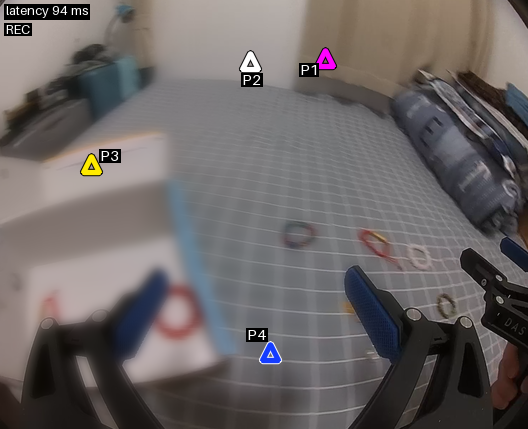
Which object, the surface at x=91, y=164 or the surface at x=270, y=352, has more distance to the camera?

The surface at x=91, y=164

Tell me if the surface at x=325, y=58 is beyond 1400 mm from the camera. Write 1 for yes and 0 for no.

0

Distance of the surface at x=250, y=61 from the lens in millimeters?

957 mm

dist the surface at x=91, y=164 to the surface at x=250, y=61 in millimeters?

970 mm

